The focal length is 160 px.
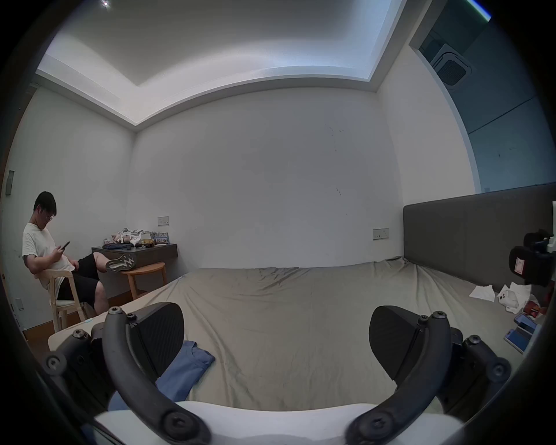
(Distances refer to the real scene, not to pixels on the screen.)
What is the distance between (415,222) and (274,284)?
1254 mm

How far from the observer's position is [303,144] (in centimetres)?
139.9

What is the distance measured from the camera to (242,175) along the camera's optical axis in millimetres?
1450

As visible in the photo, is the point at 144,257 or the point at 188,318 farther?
the point at 144,257

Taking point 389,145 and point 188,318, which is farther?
point 389,145

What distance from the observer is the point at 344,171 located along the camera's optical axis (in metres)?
1.368

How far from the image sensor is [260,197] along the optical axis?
143.7 centimetres

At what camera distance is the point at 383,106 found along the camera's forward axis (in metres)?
1.284

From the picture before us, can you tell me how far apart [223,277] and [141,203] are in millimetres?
1467

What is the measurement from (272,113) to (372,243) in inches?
62.52

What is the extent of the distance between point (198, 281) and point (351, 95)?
2.336 m

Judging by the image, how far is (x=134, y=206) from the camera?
157.5 cm

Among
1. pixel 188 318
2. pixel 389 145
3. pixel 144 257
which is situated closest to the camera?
pixel 188 318

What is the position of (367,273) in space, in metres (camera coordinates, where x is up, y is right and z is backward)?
(-0.369, 0.651, -1.066)

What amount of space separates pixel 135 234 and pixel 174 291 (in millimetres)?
1024

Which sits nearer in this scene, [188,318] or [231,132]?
[188,318]

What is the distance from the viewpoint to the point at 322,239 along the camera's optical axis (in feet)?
4.559

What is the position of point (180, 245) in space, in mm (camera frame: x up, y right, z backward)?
(-234, -1024, -1519)

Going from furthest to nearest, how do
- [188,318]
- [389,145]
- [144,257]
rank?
[389,145] > [144,257] > [188,318]

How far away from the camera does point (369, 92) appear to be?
4.328ft

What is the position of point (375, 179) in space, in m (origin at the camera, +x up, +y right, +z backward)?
(0.413, 0.904, -1.339)

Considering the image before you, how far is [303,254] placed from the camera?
4.609 feet

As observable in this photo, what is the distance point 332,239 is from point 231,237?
35.65 inches
